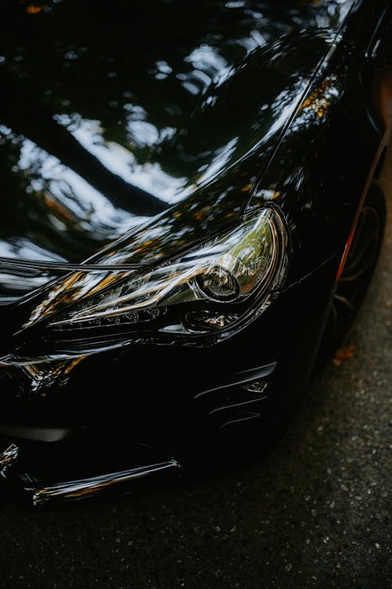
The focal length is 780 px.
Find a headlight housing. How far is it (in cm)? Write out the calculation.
Pixel: (174, 296)
Edges: (19, 352), (287, 253)
Apparent size = sqrt((287 - 19)**2 + (352 - 253)**2) = 286 px
Real size ~ 57.0 cm
Distance = focal length * real size / apparent size = 780 * 57.0 / 286 = 155.5 cm
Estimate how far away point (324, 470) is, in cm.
200.5
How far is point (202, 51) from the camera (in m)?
1.883
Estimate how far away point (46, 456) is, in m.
1.670
